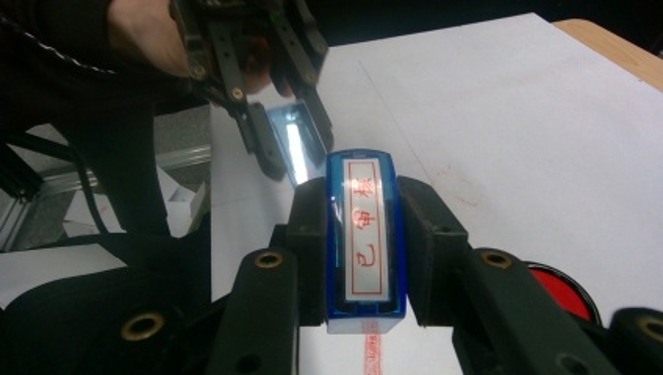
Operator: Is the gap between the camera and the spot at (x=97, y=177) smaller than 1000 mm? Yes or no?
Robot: yes
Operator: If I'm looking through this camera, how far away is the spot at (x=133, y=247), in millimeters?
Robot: 351 mm
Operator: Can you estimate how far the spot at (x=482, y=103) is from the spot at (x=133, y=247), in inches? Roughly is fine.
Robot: 16 in
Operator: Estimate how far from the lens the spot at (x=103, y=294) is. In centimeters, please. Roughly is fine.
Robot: 26 cm
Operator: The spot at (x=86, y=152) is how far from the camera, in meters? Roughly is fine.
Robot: 0.37 m
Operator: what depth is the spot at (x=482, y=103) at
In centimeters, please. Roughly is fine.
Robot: 38 cm
